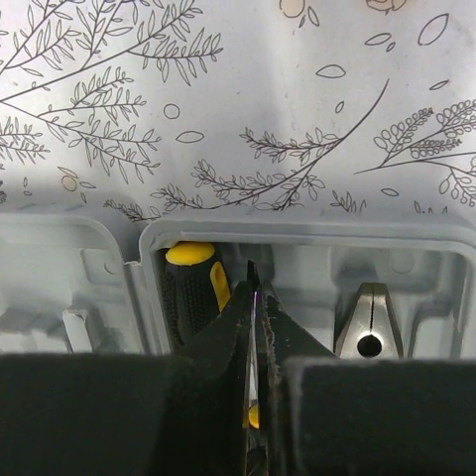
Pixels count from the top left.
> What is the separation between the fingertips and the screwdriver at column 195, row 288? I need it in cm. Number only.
2.3
